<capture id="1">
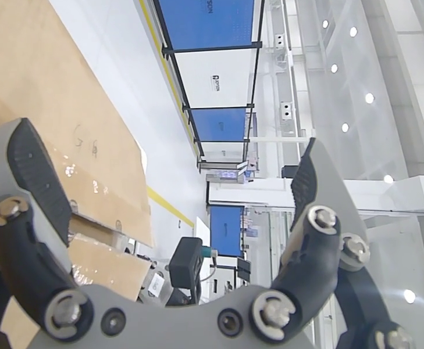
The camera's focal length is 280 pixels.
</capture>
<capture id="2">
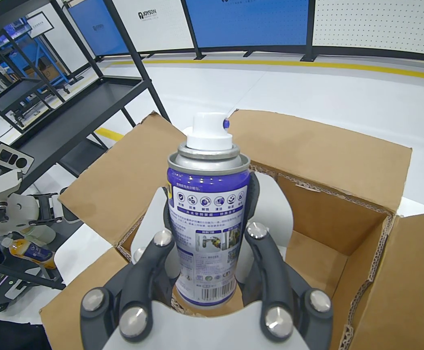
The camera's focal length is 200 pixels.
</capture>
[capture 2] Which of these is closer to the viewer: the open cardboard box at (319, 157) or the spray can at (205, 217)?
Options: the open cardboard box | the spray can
the spray can

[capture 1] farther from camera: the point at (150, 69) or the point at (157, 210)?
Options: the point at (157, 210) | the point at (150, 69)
the point at (157, 210)

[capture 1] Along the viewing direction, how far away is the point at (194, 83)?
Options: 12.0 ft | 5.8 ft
12.0 ft

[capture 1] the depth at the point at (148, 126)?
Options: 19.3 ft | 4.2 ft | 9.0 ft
9.0 ft

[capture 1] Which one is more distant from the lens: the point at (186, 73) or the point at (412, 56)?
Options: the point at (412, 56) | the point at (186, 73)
the point at (412, 56)

